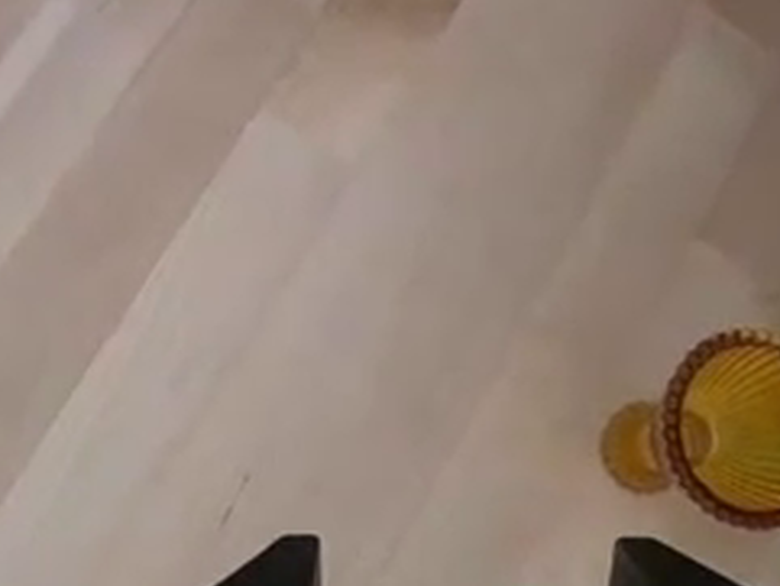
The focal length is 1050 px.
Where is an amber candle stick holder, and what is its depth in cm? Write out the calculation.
Pixel: (739, 435)
Endpoints: (700, 507), (760, 332)
Size in the image = √((760 − 700)² + (507 − 332)²) = 185 px
Physical size ≈ 6.5 cm
Depth = focal length × physical size / size in the image = 1050 × 6.5 / 185 = 36.9 cm
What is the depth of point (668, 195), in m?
0.46
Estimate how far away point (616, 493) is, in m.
0.44
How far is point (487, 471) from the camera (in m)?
0.43
